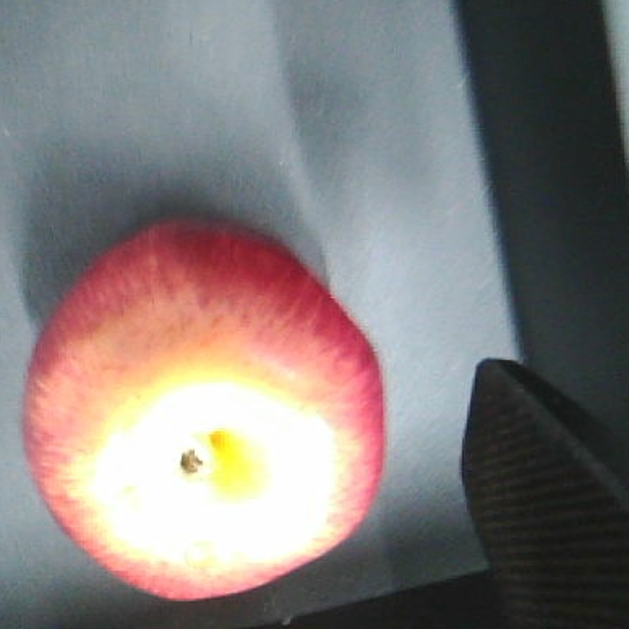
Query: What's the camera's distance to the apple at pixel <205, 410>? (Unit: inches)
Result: approximately 5.5 in
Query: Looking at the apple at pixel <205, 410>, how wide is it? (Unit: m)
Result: approximately 0.065 m
